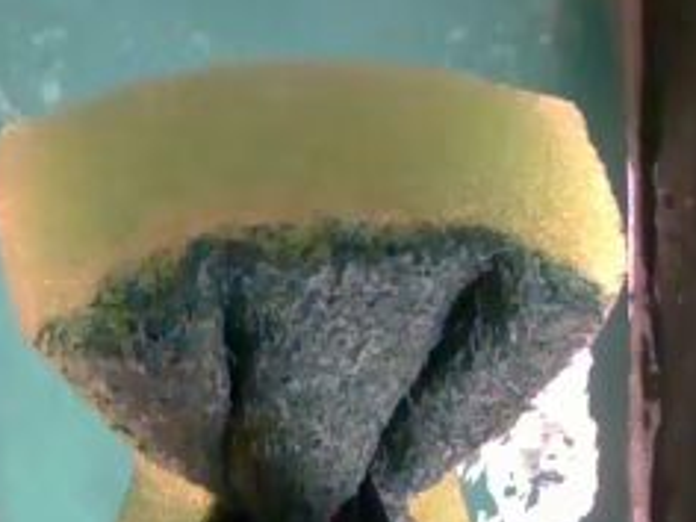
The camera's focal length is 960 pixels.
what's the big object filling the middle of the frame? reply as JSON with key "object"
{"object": "sponge"}
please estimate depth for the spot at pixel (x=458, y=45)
Roughly 18.8 cm.
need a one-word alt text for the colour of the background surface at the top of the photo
Teal
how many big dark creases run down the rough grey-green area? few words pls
two dark creases
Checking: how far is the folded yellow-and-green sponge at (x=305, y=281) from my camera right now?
Roughly 8.8 cm.
